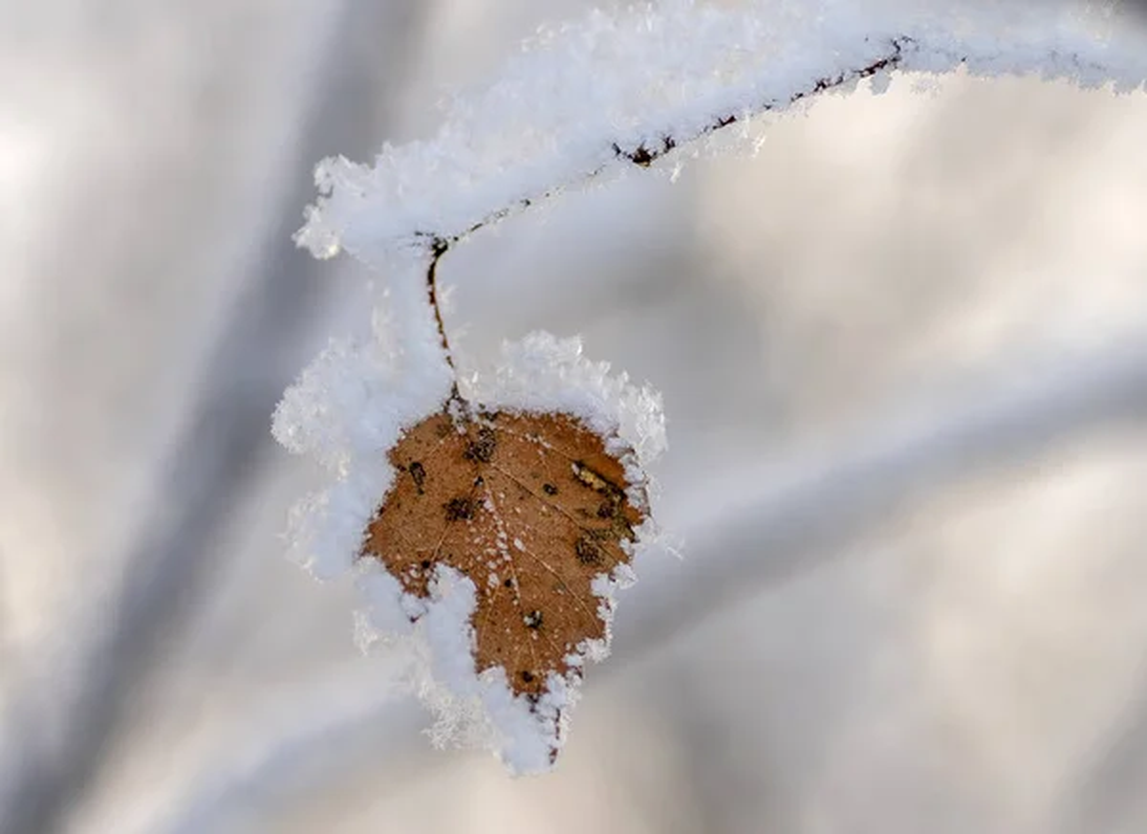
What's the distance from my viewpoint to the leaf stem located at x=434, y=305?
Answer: Approx. 13.8cm.
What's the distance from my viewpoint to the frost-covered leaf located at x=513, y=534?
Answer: Approx. 15.1cm.
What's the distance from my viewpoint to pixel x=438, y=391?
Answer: Approx. 14.5cm.
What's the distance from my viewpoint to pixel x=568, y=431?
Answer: Approx. 14.8cm.
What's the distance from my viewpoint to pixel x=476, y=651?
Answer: Approx. 15.3cm.
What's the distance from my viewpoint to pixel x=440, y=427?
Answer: Approx. 14.7cm.
